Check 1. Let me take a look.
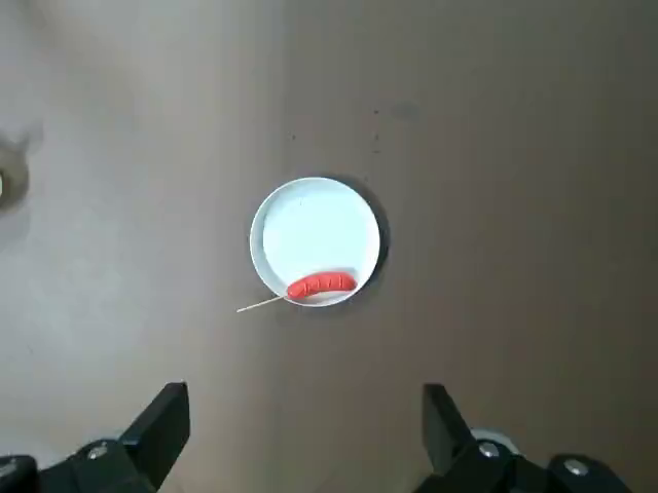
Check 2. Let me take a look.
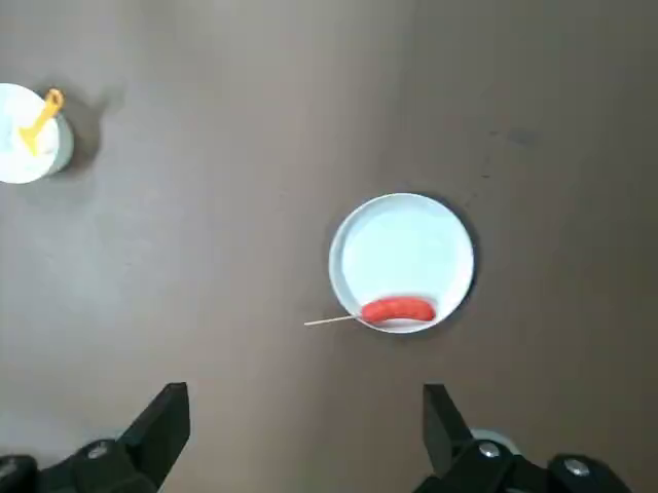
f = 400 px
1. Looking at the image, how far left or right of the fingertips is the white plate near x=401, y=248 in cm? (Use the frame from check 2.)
right by 10.1
